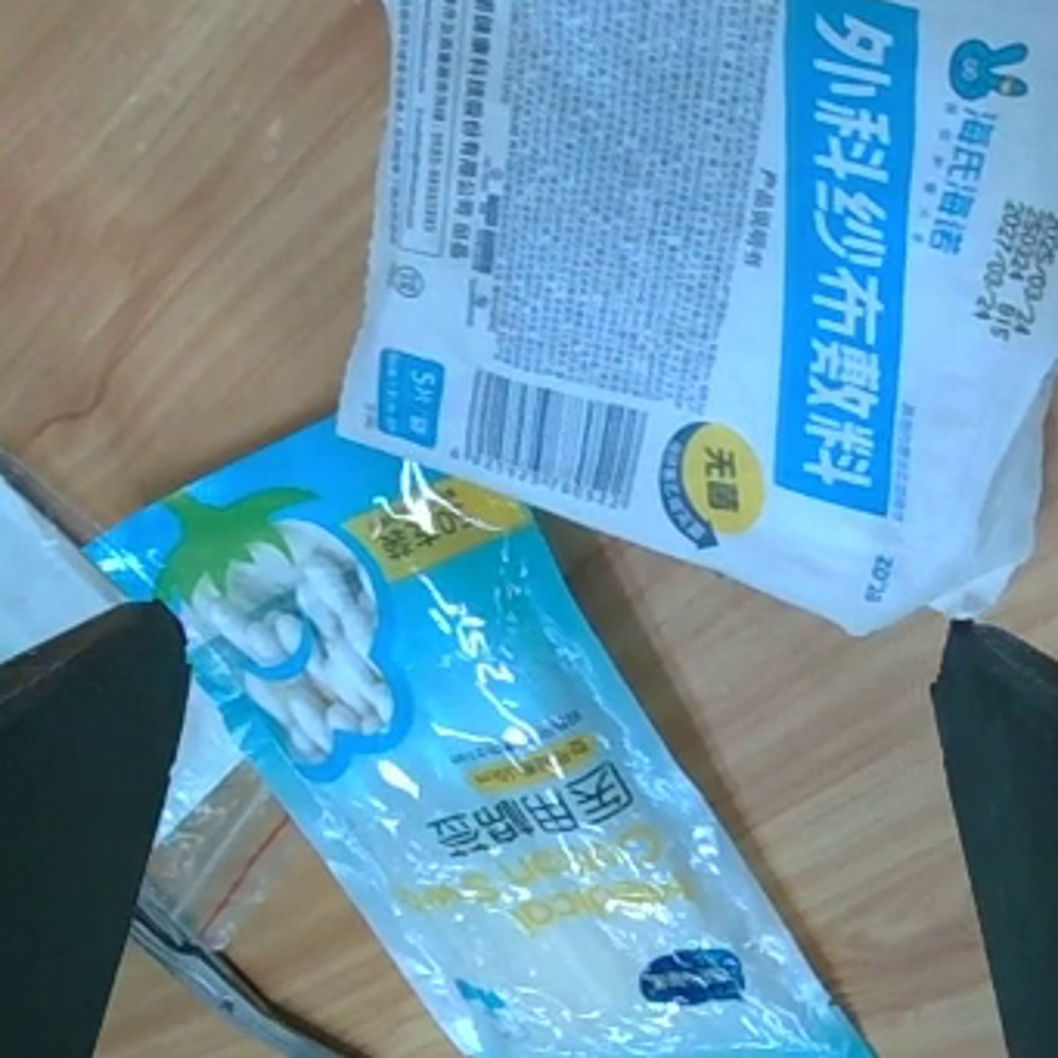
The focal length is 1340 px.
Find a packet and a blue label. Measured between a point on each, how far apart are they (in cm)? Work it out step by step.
Packet: at (451, 743), depth ~ 24.5 cm
Blue label: at (854, 35), depth ~ 16.2 cm
Gap across the image ~ 11.8 cm
Depth gap = 24.5 - 16.2 = 8.3 cm
Total distance = sqrt(gap across the image**2 + depth gap**2) = sqrt(11.8**2 + 8.3**2) = 14.4 cm
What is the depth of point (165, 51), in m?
0.22
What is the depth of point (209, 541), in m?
0.25
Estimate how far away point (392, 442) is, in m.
0.21
